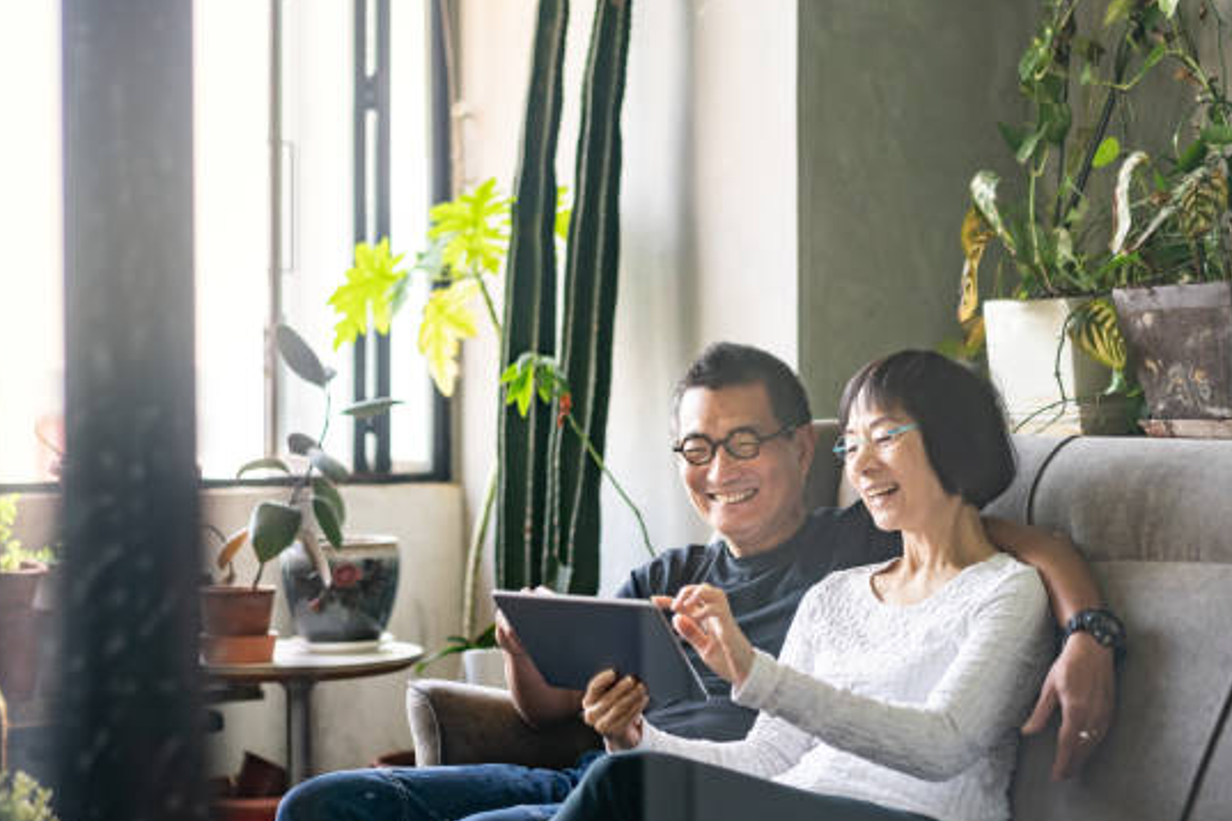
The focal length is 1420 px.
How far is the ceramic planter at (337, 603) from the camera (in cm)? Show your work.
Edges: (280, 584), (400, 584)
Physical span ≈ 20.0 cm
Span in pixels = 400 - 280 = 120 px
Distance from the camera = focal length · physical span / span in pixels = 1420 · 20.0 / 120 = 236.7 cm
